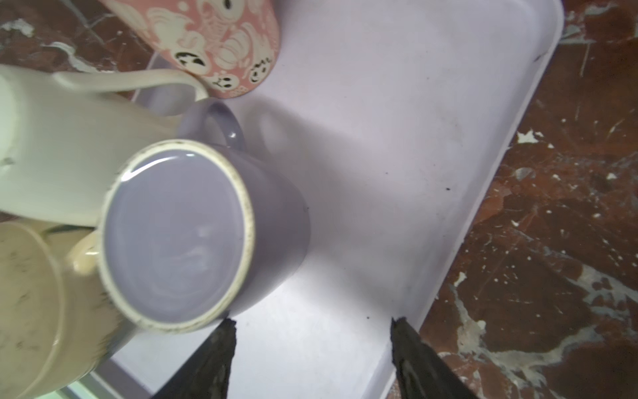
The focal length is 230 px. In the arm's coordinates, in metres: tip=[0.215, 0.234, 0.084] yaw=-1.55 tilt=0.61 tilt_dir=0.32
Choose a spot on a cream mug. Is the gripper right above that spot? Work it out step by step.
Cream mug: pixel (74, 129)
Going straight down, the gripper lands at: (328, 286)
Offset right in the picture ≈ -0.103 m
Offset up in the picture ≈ 0.082 m
Picture right, in the arm's axes = (cos(yaw), sin(yaw)) = (cos(-1.55), sin(-1.55)) = (0.021, -1.000)
Picture up, in the arm's axes = (-sin(yaw), cos(yaw)) = (1.000, 0.021)
Move = offset right × picture right + offset up × picture up = -0.103 × (0.021, -1.000) + 0.082 × (1.000, 0.021) = (0.080, 0.105) m
Goal = tip + move = (0.215, 0.234) + (0.080, 0.105) = (0.295, 0.339) m
Distance to move = √(0.080² + 0.105²) = 0.132 m
Lined up (within 0.02 m)? 0.132 ≥ 0.02, so no
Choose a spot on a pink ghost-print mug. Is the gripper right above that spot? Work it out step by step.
Pink ghost-print mug: pixel (218, 38)
Going straight down, the gripper lands at: (328, 286)
Offset right in the picture ≈ -0.057 m
Offset up in the picture ≈ 0.145 m
Picture right, in the arm's axes = (cos(yaw), sin(yaw)) = (cos(-1.55), sin(-1.55)) = (0.021, -1.000)
Picture up, in the arm's axes = (-sin(yaw), cos(yaw)) = (1.000, 0.021)
Move = offset right × picture right + offset up × picture up = -0.057 × (0.021, -1.000) + 0.145 × (1.000, 0.021) = (0.144, 0.060) m
Goal = tip + move = (0.215, 0.234) + (0.144, 0.060) = (0.359, 0.294) m
Distance to move = √(0.144² + 0.060²) = 0.156 m
Lined up (within 0.02 m)? 0.156 ≥ 0.02, so no
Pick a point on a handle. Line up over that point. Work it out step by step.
Handle: pixel (98, 82)
Going straight down, the gripper lands at: (328, 286)
Offset right in the picture ≈ -0.106 m
Offset up in the picture ≈ 0.109 m
Picture right, in the arm's axes = (cos(yaw), sin(yaw)) = (cos(-1.55), sin(-1.55)) = (0.021, -1.000)
Picture up, in the arm's axes = (-sin(yaw), cos(yaw)) = (1.000, 0.021)
Move = offset right × picture right + offset up × picture up = -0.106 × (0.021, -1.000) + 0.109 × (1.000, 0.021) = (0.107, 0.108) m
Goal = tip + move = (0.215, 0.234) + (0.107, 0.108) = (0.322, 0.342) m
Distance to move = √(0.107² + 0.108²) = 0.152 m
Lined up before moving (within 0.02 m)? 0.152 ≥ 0.02, so no
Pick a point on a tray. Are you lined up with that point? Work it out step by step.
Tray: pixel (382, 114)
Going straight down, the gripper lands at: (328, 286)
Offset right in the picture ≈ 0.041 m
Offset up in the picture ≈ 0.117 m
Picture right, in the arm's axes = (cos(yaw), sin(yaw)) = (cos(-1.55), sin(-1.55)) = (0.021, -1.000)
Picture up, in the arm's axes = (-sin(yaw), cos(yaw)) = (1.000, 0.021)
Move = offset right × picture right + offset up × picture up = 0.041 × (0.021, -1.000) + 0.117 × (1.000, 0.021) = (0.118, -0.039) m
Goal = tip + move = (0.215, 0.234) + (0.118, -0.039) = (0.333, 0.195) m
Distance to move = √(0.118² + (-0.039)²) = 0.124 m
Lined up (within 0.02 m)? 0.124 ≥ 0.02, so no
